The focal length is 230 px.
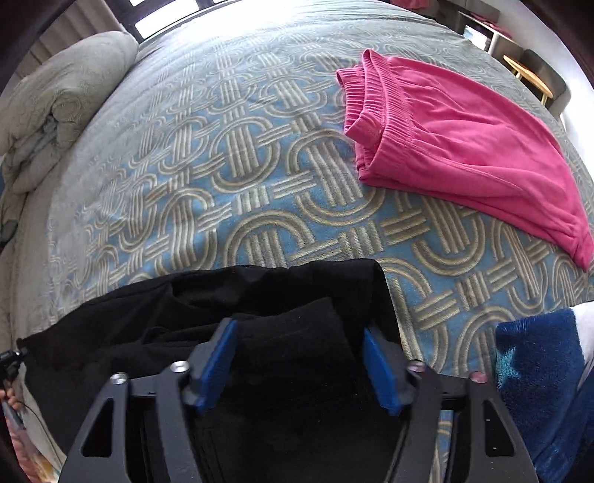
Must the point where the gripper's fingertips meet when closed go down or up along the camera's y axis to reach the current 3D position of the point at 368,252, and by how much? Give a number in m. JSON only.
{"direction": "up", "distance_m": 0.041}

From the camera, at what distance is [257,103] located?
195mm

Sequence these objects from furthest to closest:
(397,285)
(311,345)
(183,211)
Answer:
(183,211), (397,285), (311,345)

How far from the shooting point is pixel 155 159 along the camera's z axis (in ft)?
0.676

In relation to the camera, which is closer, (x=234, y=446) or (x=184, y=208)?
(x=234, y=446)

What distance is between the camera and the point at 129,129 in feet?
0.835

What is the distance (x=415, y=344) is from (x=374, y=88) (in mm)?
192

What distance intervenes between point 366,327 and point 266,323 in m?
0.052

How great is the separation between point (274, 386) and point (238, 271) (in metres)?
0.073

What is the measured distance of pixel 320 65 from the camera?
20.3cm

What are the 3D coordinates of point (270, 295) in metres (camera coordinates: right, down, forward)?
(-0.016, 0.021, 0.132)

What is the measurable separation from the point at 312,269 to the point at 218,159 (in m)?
0.138

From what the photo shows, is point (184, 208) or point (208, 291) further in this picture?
point (184, 208)

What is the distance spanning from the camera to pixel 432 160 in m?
0.116

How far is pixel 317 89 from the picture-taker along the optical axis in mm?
187

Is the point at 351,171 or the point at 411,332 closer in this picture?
the point at 411,332

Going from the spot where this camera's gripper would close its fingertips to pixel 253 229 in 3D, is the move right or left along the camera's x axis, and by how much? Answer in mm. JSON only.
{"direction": "left", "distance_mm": 32}

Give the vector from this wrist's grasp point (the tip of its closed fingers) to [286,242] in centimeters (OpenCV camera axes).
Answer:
(-0.8, -4.8, 1.9)

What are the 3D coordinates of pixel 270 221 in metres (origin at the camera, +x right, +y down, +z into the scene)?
(-0.019, -0.026, 0.154)

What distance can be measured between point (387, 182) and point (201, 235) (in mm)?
141

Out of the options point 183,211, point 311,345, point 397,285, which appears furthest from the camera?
point 183,211

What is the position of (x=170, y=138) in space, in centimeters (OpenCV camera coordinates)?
(-15.0, -14.4, 21.1)

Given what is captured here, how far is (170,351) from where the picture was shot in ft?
0.420

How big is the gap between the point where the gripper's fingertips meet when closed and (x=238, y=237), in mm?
73

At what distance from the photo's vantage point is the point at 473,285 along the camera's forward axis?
117 mm

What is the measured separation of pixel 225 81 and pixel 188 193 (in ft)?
0.610

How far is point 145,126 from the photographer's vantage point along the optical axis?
9.48 inches
